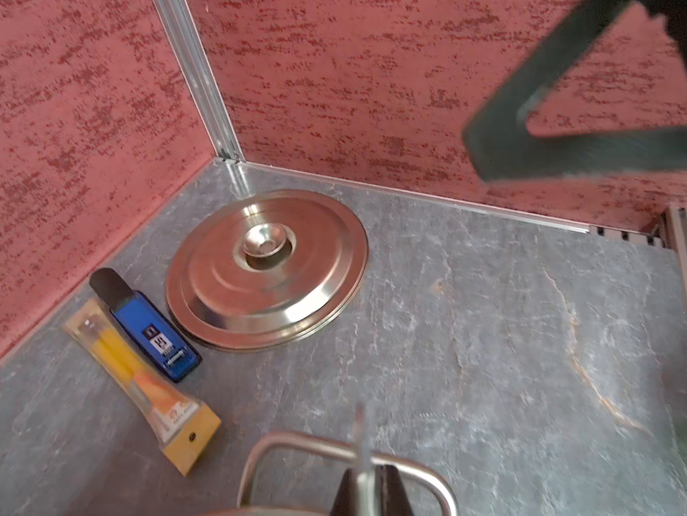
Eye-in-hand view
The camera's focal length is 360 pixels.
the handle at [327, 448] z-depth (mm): 163
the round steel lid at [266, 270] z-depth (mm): 446
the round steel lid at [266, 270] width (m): 0.261
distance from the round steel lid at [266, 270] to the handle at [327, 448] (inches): 12.4
